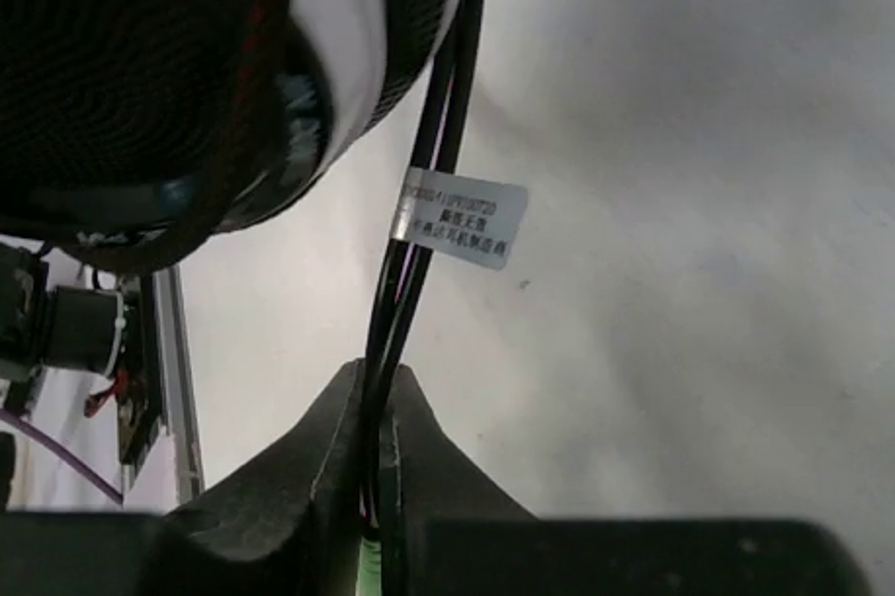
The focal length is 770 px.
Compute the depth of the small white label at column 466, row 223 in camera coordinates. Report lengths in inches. 4.5 in
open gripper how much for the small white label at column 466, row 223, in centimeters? 1.2 cm
